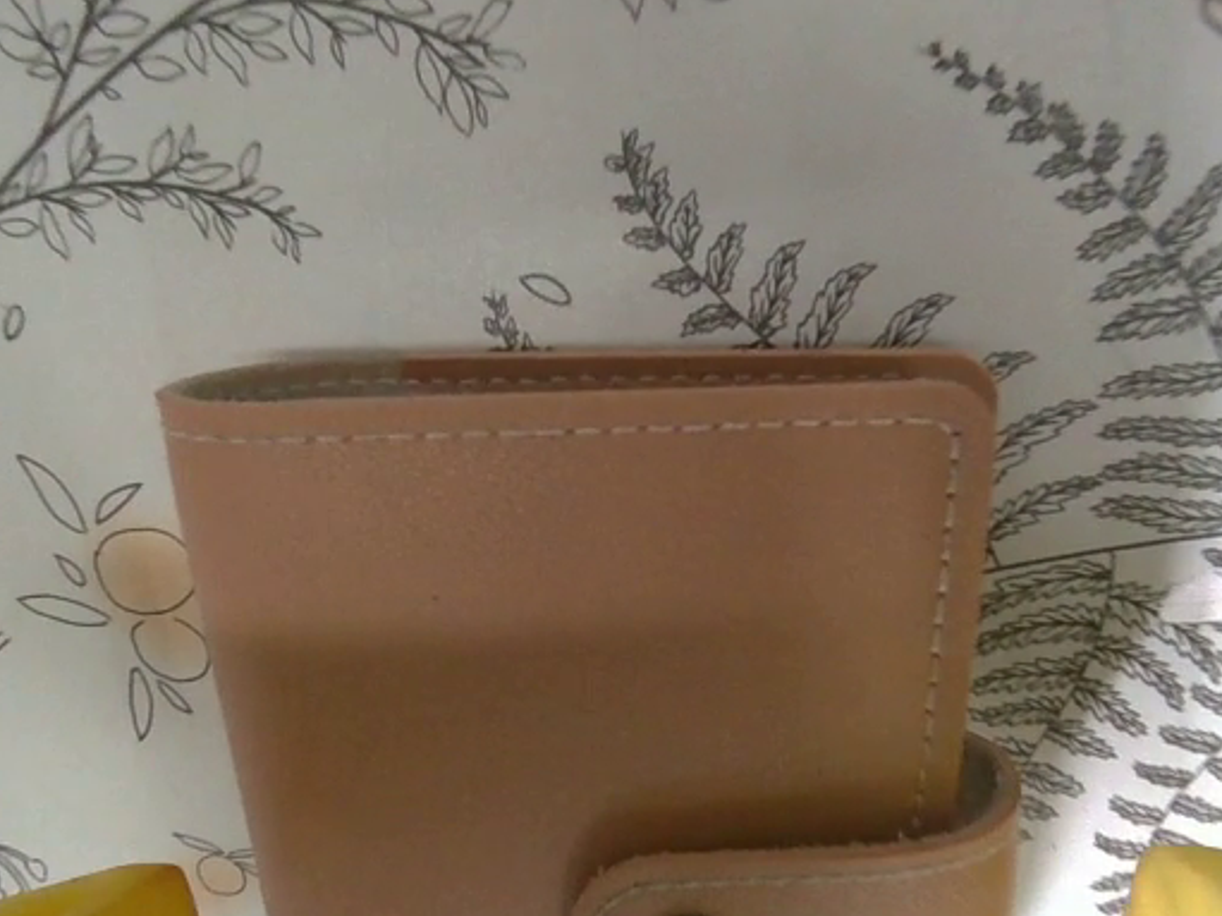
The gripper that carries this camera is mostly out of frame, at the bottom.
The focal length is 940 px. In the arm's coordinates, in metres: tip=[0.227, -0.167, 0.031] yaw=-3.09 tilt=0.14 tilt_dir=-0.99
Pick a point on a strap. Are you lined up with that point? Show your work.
Strap: at (826, 905)
Going straight down, the gripper lands at: (659, 902)
Error right in the picture ≈ 0.015 m
Error up in the picture ≈ 0.004 m
Picture right, in the arm's axes = (cos(yaw), sin(yaw)) = (cos(-3.09), sin(-3.09)) = (-0.999, -0.052)
Picture up, in the arm's axes = (-sin(yaw), cos(yaw)) = (0.052, -0.999)
Move = error right × picture right + error up × picture up = 0.015 × (-0.999, -0.052) + 0.004 × (0.052, -0.999) = (-0.015, -0.005) m
Target = tip + move = (0.227, -0.167) + (-0.015, -0.005) = (0.212, -0.172) m
Length of the move = √((-0.015)² + (-0.005)²) = 0.016 m
Lined up (within 0.02 m)? 0.016 < 0.02, so yes
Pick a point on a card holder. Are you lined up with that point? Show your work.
Card holder: at (589, 680)
Going straight down, the gripper lands at: (659, 902)
Error right in the picture ≈ -0.006 m
Error up in the picture ≈ 0.025 m
Picture right, in the arm's axes = (cos(yaw), sin(yaw)) = (cos(-3.09), sin(-3.09)) = (-0.999, -0.052)
Picture up, in the arm's axes = (-sin(yaw), cos(yaw)) = (0.052, -0.999)
Move = error right × picture right + error up × picture up = -0.006 × (-0.999, -0.052) + 0.025 × (0.052, -0.999) = (0.007, -0.025) m
Target = tip + move = (0.227, -0.167) + (0.007, -0.025) = (0.234, -0.192) m
Length of the move = √(0.007² + (-0.025)²) = 0.026 m
Lined up (within 0.02 m)? 0.026 ≥ 0.02, so no
